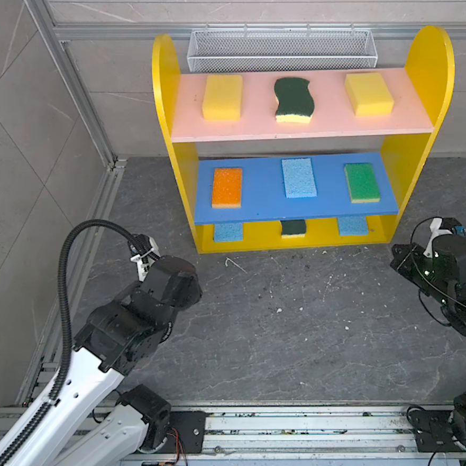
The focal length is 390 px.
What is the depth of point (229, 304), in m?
0.925
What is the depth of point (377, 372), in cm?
82.6
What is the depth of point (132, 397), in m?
0.660
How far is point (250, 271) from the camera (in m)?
0.978
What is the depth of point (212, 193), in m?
0.933
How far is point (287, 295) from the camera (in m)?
0.936
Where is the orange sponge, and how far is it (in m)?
(227, 183), 0.956 m
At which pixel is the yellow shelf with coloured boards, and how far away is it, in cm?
(309, 158), 100.6 cm
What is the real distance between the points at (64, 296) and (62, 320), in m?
0.029
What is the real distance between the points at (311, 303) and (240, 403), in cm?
26.4
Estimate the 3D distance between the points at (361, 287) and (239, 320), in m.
0.306
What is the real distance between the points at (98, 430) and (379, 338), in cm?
58.0
